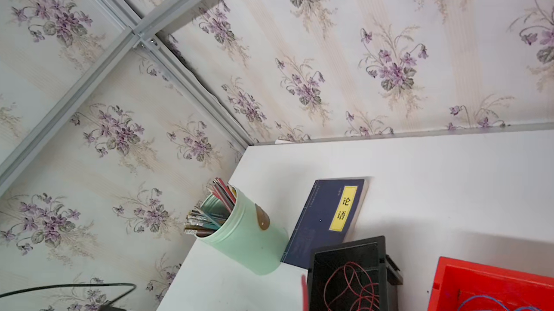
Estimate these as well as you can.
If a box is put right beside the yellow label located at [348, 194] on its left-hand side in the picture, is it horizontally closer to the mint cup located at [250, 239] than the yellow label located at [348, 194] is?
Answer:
yes
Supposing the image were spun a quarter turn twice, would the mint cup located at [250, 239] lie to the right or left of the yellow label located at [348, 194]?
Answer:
right
